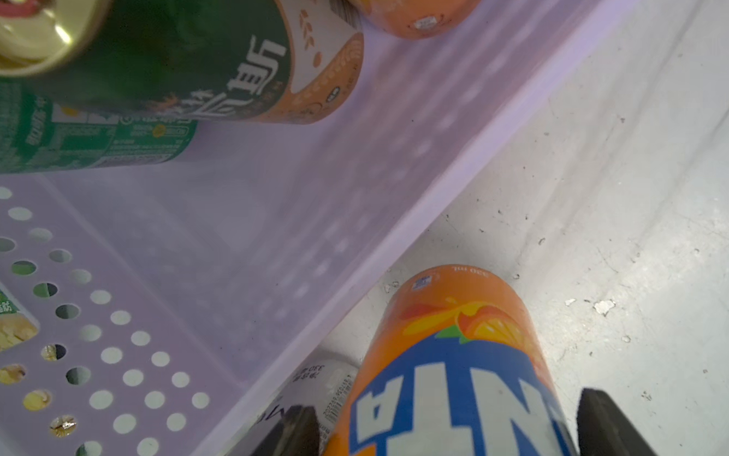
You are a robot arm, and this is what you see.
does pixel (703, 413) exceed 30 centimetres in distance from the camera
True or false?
false
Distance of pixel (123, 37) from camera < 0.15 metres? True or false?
true
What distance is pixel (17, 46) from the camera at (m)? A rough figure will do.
0.08
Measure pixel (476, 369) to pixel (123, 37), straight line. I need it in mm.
93
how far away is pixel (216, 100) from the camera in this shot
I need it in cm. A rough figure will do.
10
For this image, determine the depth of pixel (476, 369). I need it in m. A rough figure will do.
0.08
